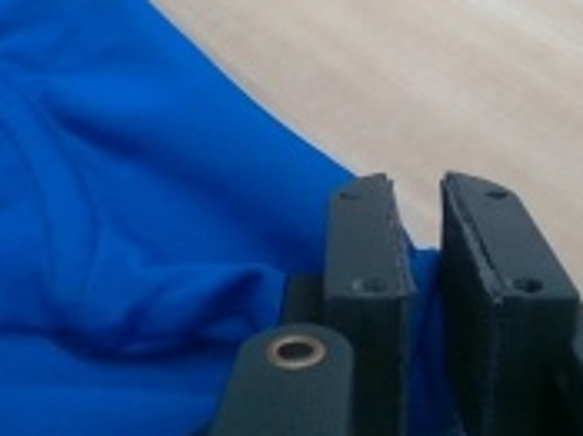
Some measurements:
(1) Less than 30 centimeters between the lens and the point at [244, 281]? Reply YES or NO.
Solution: YES
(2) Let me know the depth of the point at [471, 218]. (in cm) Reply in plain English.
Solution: Estimated at 9.3 centimeters.
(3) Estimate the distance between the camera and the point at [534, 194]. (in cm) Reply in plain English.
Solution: 15.9 centimeters, roughly.
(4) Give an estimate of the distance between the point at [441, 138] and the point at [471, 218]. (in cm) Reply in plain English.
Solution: Looks like 7.8 centimeters.
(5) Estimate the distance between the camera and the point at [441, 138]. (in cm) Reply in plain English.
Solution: 16.8 centimeters, roughly.
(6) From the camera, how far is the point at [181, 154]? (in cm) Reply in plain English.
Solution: The depth is 16.9 centimeters.
